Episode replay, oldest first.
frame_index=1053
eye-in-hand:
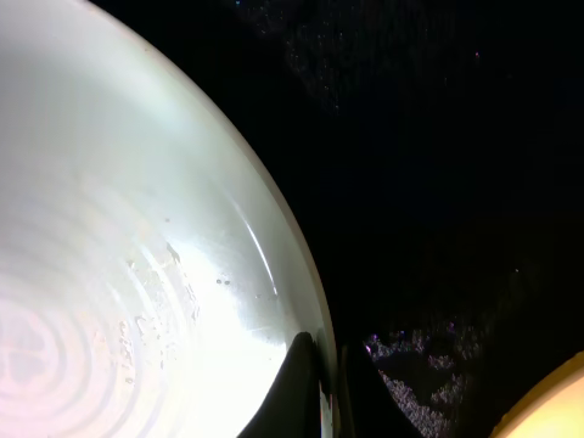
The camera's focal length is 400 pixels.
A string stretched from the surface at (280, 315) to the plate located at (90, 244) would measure 51 mm.
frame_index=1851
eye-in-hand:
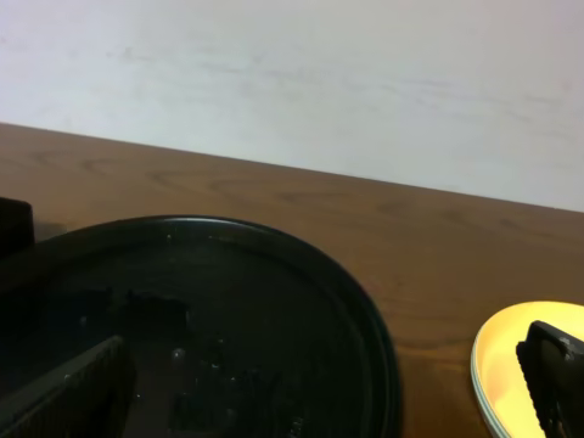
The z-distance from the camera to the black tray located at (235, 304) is 361 mm.
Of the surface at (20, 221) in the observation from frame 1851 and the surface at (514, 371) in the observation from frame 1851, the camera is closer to the surface at (514, 371) in the observation from frame 1851.
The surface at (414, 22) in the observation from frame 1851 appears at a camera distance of 511 mm.
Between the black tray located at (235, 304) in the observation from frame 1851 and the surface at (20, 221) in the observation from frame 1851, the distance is 224 mm.
